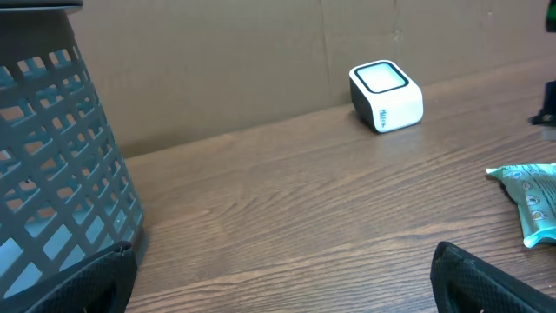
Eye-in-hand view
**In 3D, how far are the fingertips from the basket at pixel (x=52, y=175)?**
The gap is 22.7 cm.

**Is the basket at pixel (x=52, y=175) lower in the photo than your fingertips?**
No.

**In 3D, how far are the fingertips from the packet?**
The gap is 29.9 cm.

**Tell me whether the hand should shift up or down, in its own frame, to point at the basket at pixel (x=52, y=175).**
Go down.

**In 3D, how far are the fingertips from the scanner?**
The gap is 42.6 cm.

